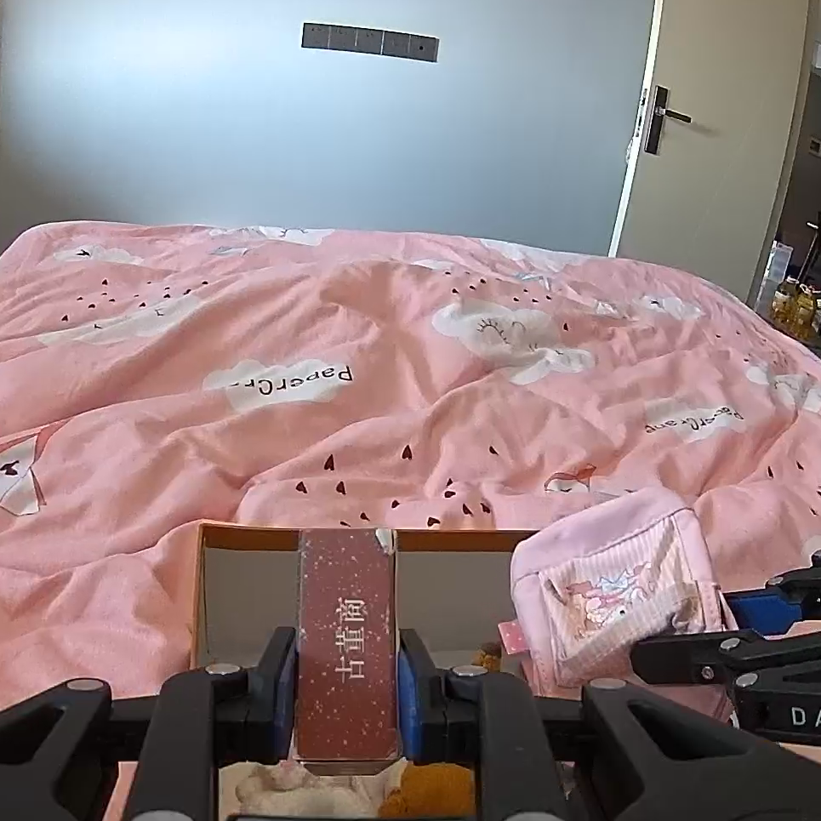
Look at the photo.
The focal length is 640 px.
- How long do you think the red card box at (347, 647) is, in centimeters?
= 5.1
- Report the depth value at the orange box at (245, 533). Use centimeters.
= 35.6
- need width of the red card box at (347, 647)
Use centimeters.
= 2.0
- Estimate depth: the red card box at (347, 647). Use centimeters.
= 12.8
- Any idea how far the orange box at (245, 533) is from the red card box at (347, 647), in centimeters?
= 23.5
